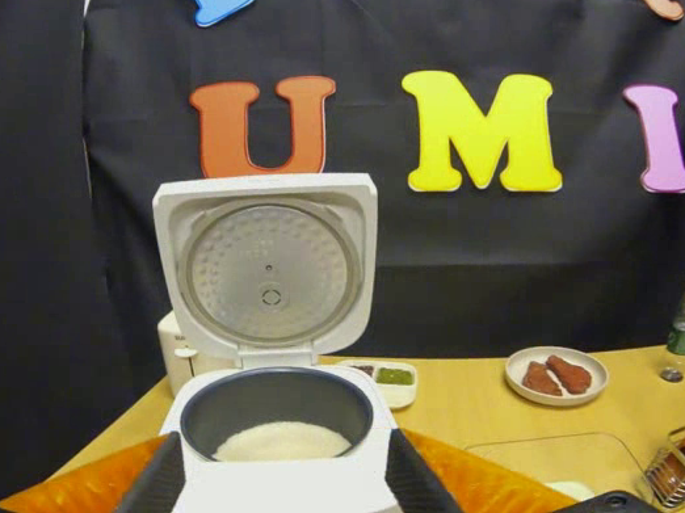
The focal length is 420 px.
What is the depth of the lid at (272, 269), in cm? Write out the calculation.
Physical size ≈ 22.1 cm
Edge pixels: (165, 273), (373, 266)
Size in pixels = sqrt((373 - 165)^2 + (273 - 266)^2) = 208 px
Depth = focal length * physical size / size in pixels = 420 * 22.1 / 208 = 44.6 cm
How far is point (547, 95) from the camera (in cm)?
72.5
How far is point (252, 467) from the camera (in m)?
0.263
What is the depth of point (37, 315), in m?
0.774
